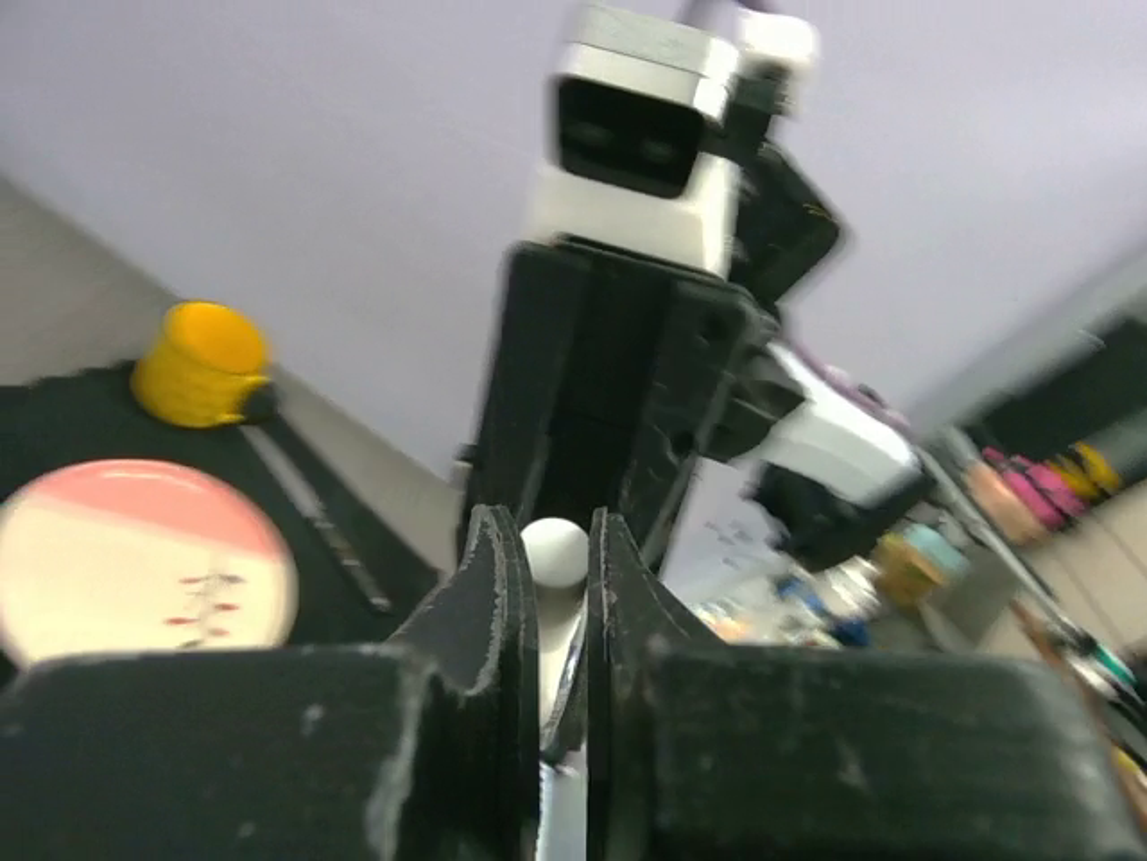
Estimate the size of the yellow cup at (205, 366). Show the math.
Physical span ≈ 11.6 cm
Edges: (172, 424), (237, 313)
Apparent span = √((237 - 172)² + (424 - 313)²) = 129 px
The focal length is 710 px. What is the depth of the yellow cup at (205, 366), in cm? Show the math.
Depth = focal length × physical span / apparent span = 710 × 11.6 / 129 = 63.8 cm
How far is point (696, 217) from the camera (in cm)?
21.5
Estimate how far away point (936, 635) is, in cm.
318.1
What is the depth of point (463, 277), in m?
0.77
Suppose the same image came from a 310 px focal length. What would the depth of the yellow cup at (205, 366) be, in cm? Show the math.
Depth = focal length × physical span / apparent span = 310 × 11.6 / 129 = 27.9 cm
